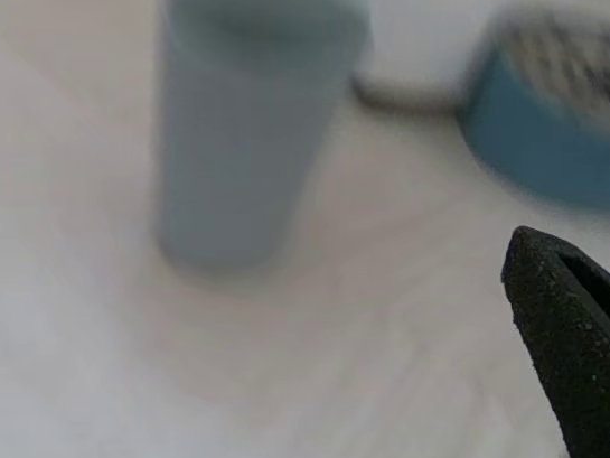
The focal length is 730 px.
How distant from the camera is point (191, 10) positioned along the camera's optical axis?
10.74 inches

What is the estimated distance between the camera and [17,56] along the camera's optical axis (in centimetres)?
41.2

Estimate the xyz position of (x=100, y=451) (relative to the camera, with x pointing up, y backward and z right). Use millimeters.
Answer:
(-76, -238, -70)

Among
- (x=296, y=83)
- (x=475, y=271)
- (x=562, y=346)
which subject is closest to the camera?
(x=562, y=346)

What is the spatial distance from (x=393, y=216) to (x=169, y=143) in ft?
0.454

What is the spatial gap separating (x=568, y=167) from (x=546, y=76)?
0.180 feet

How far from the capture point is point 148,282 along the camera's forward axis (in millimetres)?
304

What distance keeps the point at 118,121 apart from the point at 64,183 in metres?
0.062

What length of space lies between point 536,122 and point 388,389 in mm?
185

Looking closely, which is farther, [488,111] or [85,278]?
[488,111]

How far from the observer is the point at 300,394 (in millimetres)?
280

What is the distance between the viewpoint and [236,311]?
0.998 feet

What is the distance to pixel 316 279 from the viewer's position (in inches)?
13.07

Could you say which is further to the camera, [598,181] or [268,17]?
[598,181]

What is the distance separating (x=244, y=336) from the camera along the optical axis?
296 millimetres

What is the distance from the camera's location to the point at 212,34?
0.926 feet

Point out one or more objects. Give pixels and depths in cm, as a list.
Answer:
- cup [246, 124]: 25.8 cm

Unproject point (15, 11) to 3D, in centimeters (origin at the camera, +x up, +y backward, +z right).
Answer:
(14.0, -45.1, -18.6)
